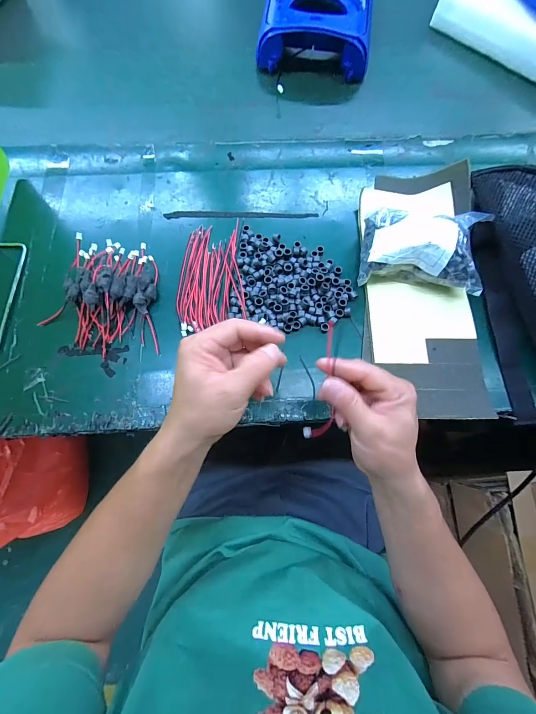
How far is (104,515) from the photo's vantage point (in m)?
0.257

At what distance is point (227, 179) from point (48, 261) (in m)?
0.253

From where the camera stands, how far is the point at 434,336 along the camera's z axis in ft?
1.192

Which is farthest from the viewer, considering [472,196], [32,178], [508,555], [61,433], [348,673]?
[508,555]

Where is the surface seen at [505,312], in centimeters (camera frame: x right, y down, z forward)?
(27.2, -5.1, 36.4)

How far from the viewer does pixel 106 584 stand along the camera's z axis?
252mm

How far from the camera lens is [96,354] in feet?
1.179

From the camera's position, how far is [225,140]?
0.453 m

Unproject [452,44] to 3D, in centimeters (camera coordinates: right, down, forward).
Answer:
(30.3, -51.1, 51.8)

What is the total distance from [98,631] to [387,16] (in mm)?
876

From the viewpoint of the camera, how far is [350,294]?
14.93 inches

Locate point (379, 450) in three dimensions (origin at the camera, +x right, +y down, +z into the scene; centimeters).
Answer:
(9.0, 7.5, 25.4)

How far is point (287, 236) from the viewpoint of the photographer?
0.405 metres

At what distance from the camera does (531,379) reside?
34.7 cm

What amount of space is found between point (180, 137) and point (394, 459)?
0.500 m

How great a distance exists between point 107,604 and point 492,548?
538mm

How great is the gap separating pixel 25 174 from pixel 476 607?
0.708 metres

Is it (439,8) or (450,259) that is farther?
(439,8)

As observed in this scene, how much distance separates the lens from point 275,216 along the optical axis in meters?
0.418

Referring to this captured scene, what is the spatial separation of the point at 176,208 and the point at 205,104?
202 millimetres

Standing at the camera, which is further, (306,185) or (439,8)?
(439,8)

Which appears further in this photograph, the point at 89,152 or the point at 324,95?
the point at 324,95

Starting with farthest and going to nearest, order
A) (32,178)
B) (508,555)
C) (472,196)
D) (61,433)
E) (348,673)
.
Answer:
(508,555) > (32,178) > (472,196) > (61,433) > (348,673)
